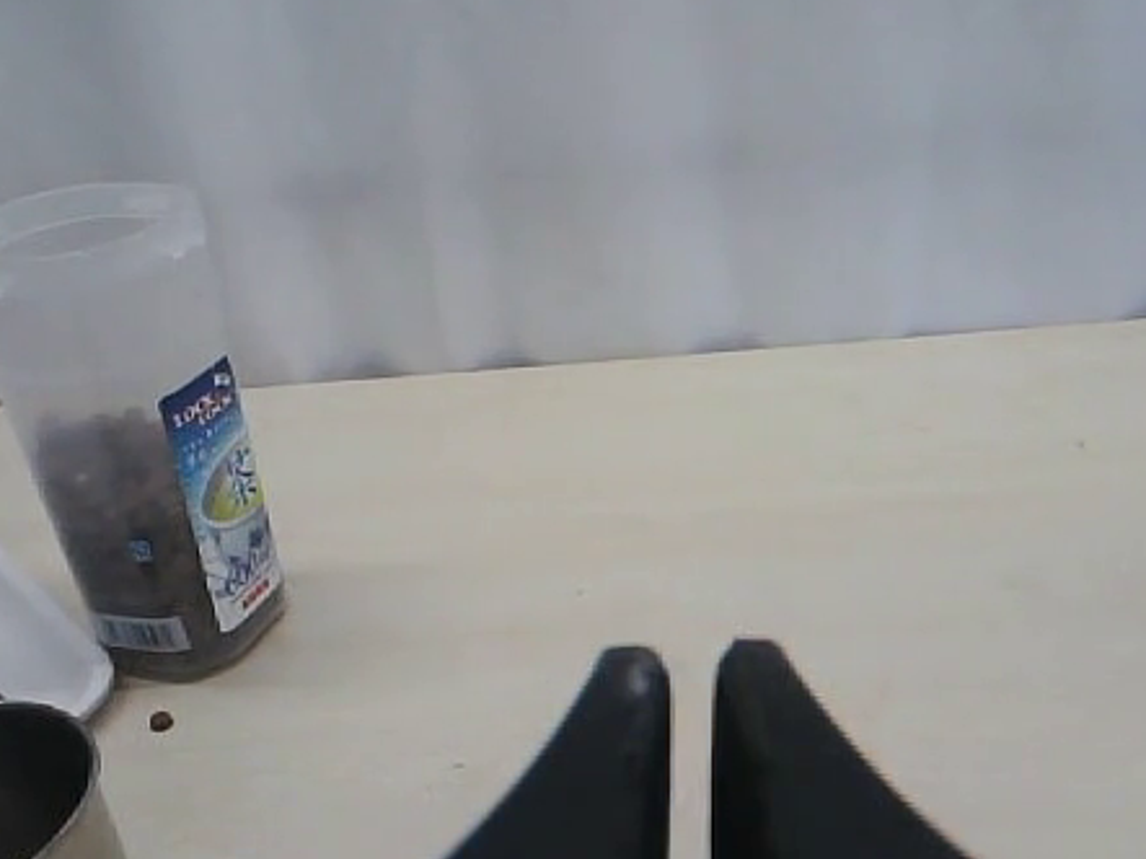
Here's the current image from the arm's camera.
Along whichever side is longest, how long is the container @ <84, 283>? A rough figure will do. Approximately 18 cm.
